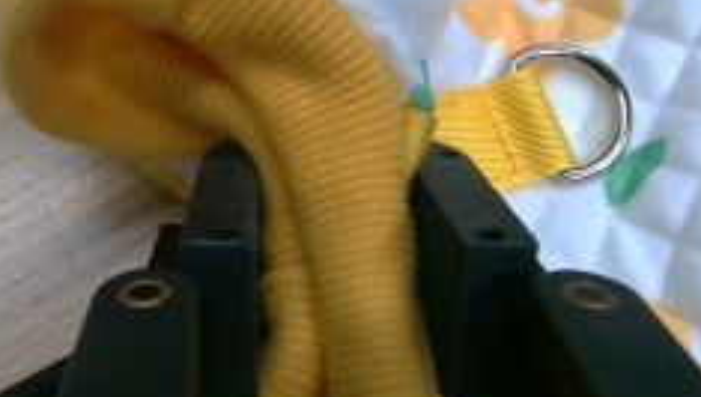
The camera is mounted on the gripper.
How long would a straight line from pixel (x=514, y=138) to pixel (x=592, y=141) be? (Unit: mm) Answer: around 15 mm
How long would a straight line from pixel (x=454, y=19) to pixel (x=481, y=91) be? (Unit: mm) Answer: around 18 mm
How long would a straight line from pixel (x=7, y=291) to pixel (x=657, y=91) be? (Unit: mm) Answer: around 116 mm
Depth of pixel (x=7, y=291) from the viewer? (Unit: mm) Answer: around 101 mm
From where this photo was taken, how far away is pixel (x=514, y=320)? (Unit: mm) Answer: around 78 mm
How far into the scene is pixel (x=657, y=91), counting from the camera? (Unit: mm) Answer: around 119 mm
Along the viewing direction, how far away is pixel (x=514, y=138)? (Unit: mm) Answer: around 116 mm
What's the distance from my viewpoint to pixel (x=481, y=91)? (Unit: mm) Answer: around 109 mm
